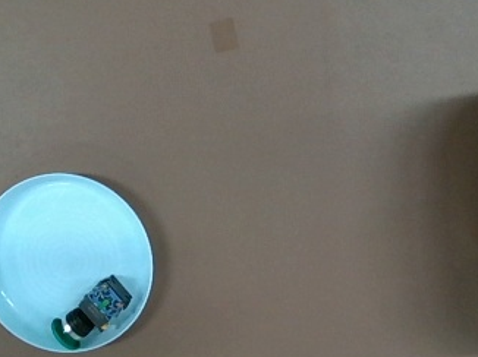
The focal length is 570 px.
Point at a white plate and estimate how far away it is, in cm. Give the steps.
Position in the image: (60, 233)
Edge pixels: (2, 324), (124, 201)
Apparent size = sqrt((124 - 2)**2 + (324 - 201)**2) = 173 px
Real size ~ 18.4 cm
Distance from the camera = focal length * real size / apparent size = 570 * 18.4 / 173 = 60.6 cm
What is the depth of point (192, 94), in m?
0.562
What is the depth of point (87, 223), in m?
0.583
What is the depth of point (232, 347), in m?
0.586
